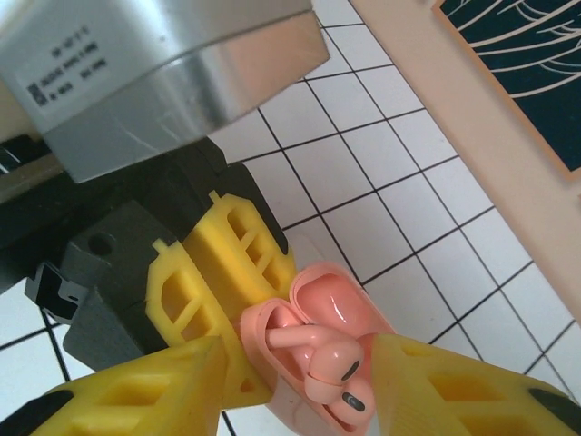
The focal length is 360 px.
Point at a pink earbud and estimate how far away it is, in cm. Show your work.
Position in the image: (333, 385)
Endpoints: (298, 326), (369, 416)
Apparent size = √((369 - 298)² + (416 - 326)²) = 115 px
Actual size ≈ 3.6 cm
Distance from the camera = focal length · actual size / apparent size = 360 · 3.6 / 115 = 11.3 cm
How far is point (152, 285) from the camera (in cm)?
8.9
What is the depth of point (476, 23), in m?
0.511
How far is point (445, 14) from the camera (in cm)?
54.1
